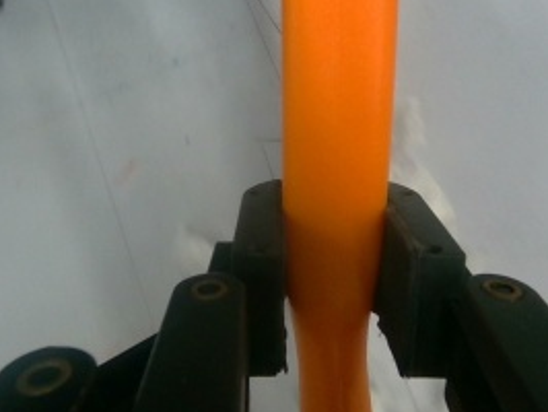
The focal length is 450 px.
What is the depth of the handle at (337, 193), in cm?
9.2
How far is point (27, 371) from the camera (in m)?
0.06
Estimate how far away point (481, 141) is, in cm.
19.8
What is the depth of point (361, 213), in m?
0.09
